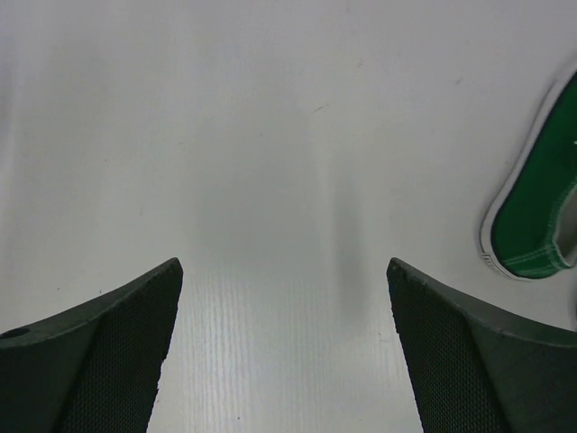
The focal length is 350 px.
the outer green sneaker left or right of hand	right
remaining stroke from fingertips to the outer green sneaker	70 millimetres
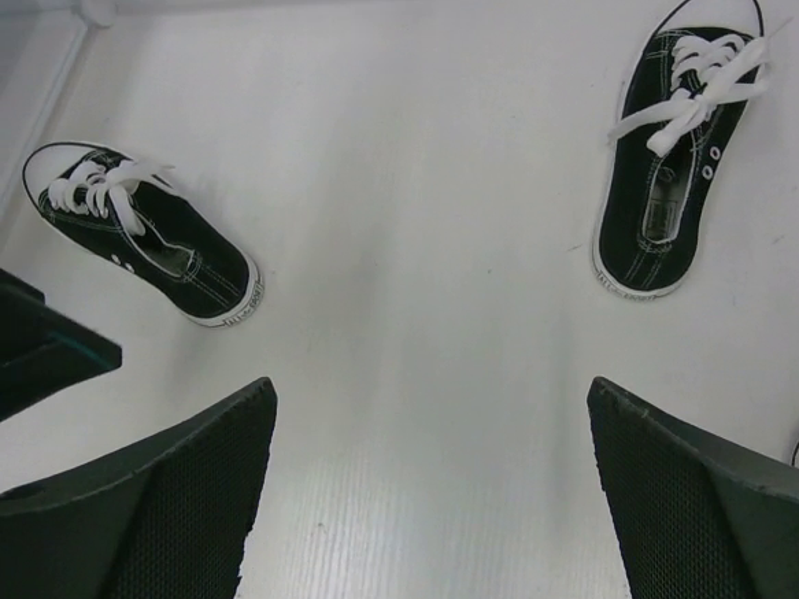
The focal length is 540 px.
the black canvas sneaker at (104, 199) left or right of hand	left
remaining stroke from fingertips to the black canvas sneaker at (104, 199)	225 millimetres
